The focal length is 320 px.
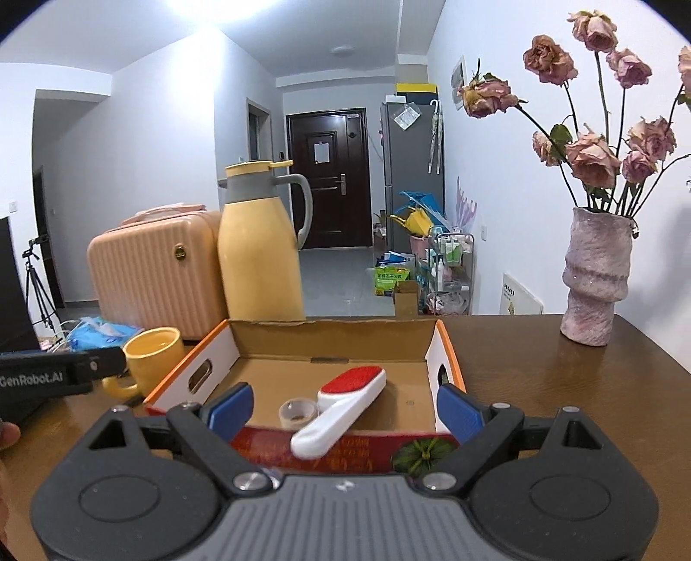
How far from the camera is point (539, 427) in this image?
7.9 centimetres

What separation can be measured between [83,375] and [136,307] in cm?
48.4

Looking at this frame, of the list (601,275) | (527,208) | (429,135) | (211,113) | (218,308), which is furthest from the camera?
(429,135)

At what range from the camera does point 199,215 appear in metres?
0.504

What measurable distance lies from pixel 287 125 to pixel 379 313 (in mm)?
3366

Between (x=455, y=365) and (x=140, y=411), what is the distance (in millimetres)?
424

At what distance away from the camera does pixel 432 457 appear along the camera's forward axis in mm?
256

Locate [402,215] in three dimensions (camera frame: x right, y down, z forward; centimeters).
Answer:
(50.0, -85.3, 275.9)

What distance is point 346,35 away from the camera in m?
2.506

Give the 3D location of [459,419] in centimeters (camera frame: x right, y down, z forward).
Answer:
(4.3, 4.1, 11.3)

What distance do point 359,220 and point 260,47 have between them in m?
2.804

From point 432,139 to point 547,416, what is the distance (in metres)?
2.888

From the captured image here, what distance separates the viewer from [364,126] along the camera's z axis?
4045 mm

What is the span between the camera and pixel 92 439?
6.0 cm

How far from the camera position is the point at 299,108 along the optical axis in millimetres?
4016

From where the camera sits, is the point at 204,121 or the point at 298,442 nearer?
the point at 298,442

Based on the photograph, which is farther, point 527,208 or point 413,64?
point 413,64

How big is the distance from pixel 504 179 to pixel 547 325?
1105 mm

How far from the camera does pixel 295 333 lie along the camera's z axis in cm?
48.0

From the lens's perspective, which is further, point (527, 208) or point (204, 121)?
point (204, 121)

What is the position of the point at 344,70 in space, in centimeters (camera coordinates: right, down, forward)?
(-2.5, -335.2, 356.2)

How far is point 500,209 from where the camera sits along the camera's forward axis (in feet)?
4.706

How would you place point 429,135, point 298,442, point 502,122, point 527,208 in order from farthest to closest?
1. point 429,135
2. point 502,122
3. point 527,208
4. point 298,442
